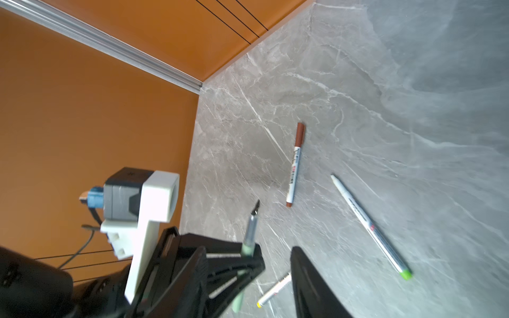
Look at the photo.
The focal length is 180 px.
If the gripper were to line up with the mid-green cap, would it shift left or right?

right

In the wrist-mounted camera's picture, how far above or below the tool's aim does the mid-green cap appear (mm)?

down: 100 mm

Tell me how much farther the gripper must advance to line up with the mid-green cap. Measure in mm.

around 54 mm

